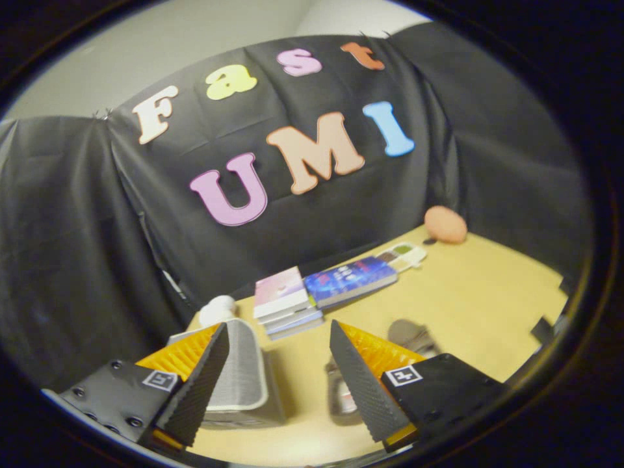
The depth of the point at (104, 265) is 49 centimeters.
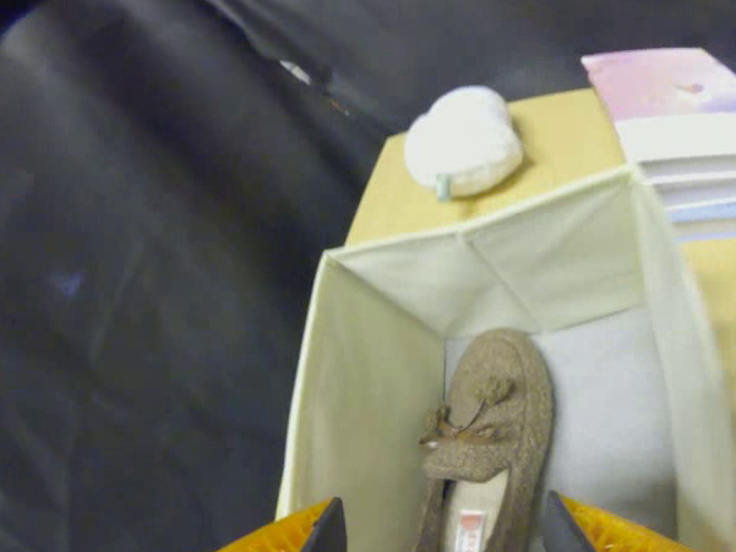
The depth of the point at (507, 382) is 26 centimeters.
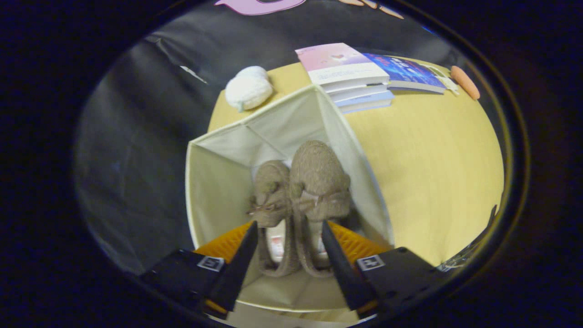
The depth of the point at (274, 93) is 40 centimeters.
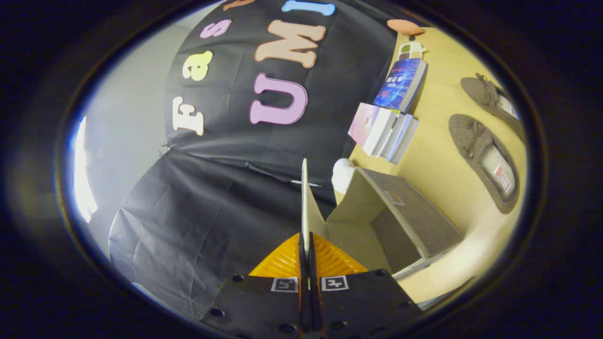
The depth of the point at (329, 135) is 84 centimeters.
